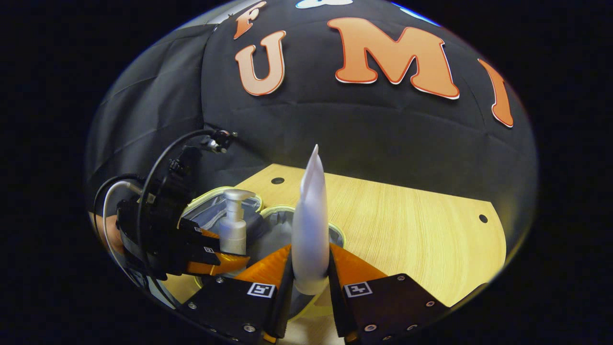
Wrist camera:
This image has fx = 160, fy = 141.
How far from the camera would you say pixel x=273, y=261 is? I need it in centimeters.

about 10.4 cm

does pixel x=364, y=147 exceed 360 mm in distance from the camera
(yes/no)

yes

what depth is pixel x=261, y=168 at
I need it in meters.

about 0.779 m

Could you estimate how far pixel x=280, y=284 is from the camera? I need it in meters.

about 0.073 m

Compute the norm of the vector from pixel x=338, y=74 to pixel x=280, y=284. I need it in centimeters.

about 50.1 cm

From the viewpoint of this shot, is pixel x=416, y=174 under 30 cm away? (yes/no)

no

